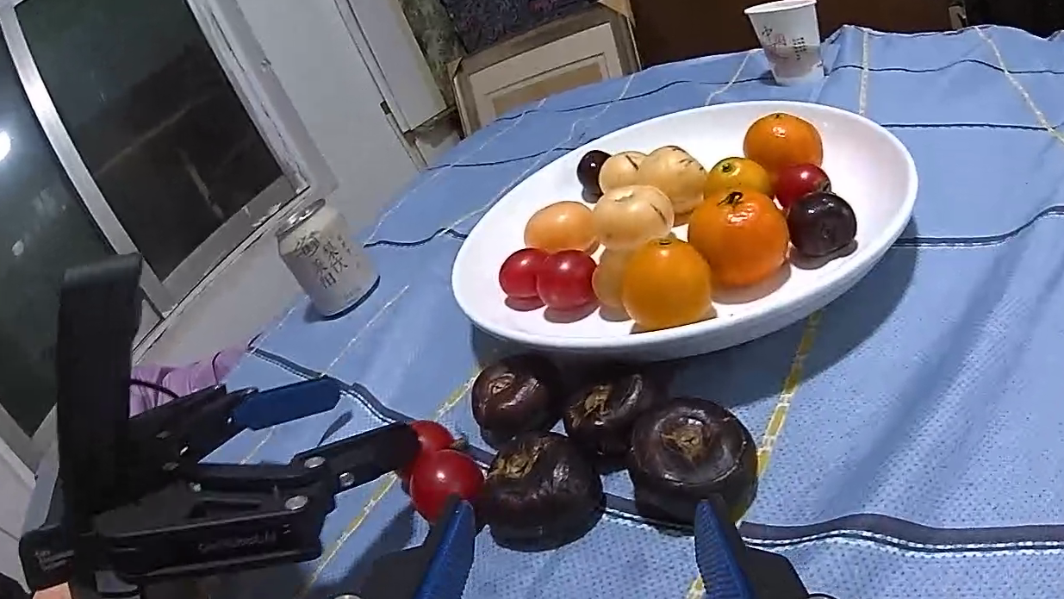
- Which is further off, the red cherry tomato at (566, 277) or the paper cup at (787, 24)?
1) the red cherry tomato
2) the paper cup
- 2
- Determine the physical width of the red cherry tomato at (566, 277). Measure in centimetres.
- 2.6 centimetres
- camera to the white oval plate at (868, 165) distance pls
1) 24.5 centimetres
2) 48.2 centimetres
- 1
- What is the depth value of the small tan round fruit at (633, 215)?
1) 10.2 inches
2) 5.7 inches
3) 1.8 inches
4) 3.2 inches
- 1
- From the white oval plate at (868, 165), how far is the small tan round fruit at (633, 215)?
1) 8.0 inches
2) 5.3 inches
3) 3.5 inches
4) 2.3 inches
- 2
